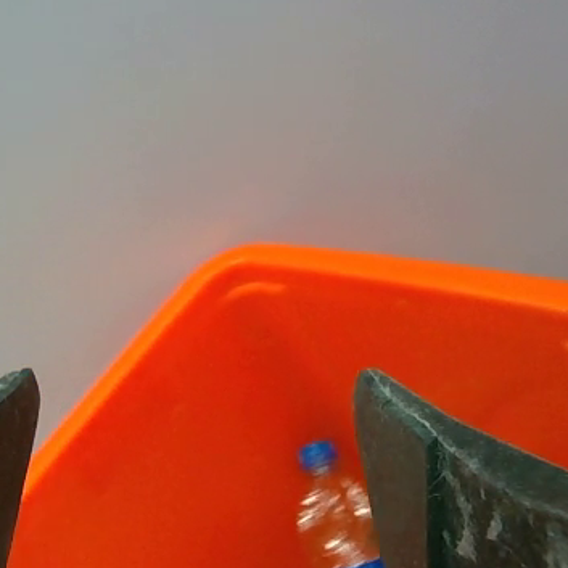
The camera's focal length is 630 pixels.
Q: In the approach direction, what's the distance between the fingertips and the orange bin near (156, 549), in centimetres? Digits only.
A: 6.7
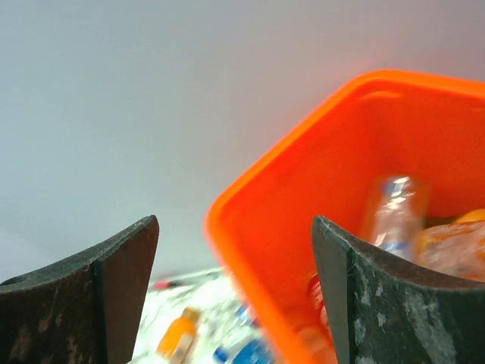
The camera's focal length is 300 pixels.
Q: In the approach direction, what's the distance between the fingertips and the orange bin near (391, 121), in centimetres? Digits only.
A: 23.5
